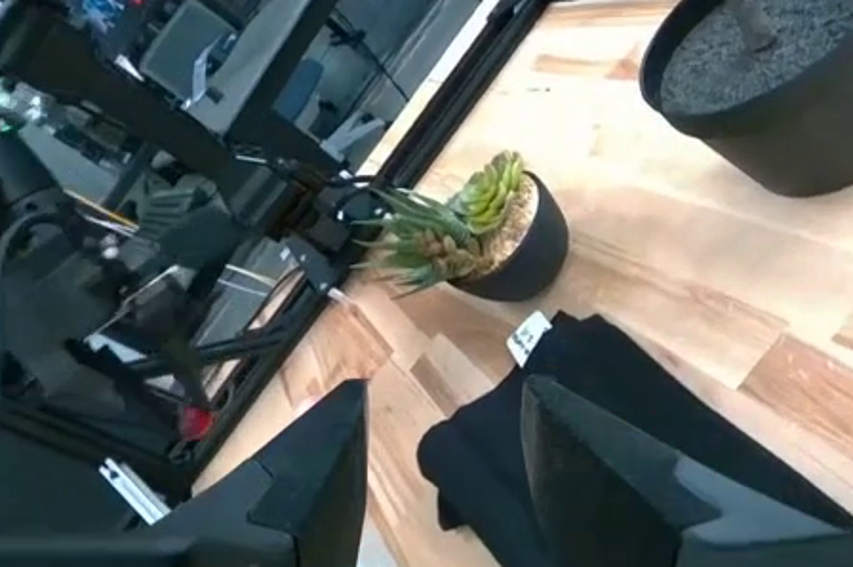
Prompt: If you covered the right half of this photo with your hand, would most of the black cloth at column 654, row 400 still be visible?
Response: No

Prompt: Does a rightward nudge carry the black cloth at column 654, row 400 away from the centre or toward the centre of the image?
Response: Away from the centre

